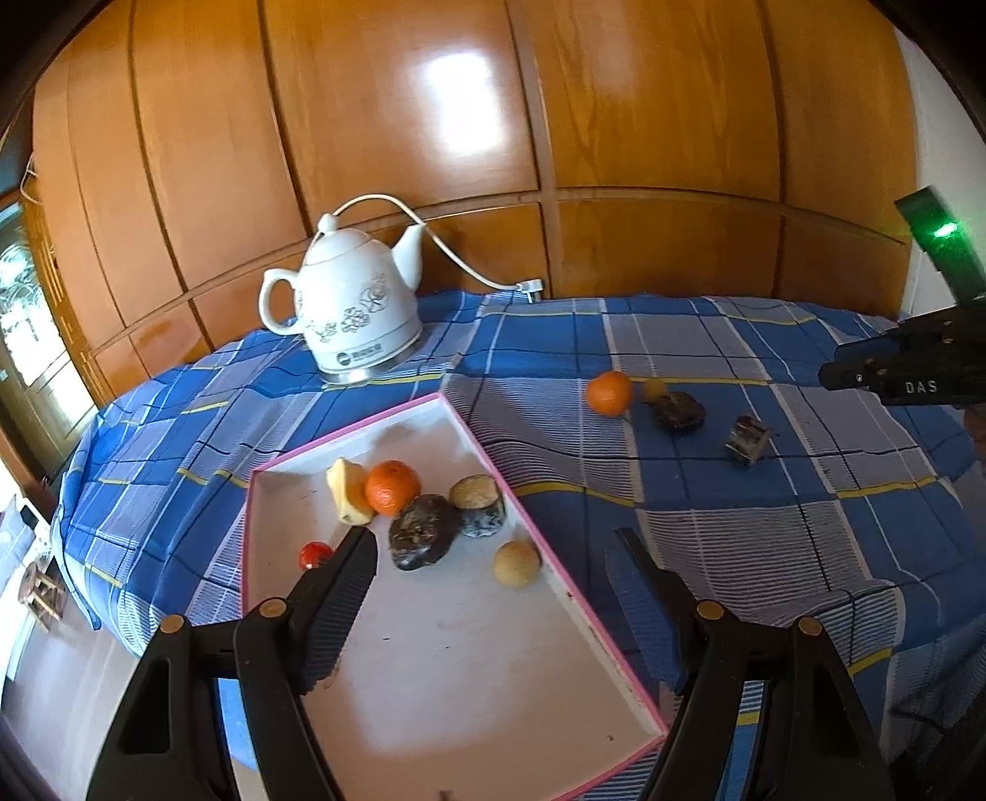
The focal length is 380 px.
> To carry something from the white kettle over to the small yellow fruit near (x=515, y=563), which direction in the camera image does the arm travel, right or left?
right
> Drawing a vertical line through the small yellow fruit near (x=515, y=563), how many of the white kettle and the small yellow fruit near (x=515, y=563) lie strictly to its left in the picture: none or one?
one
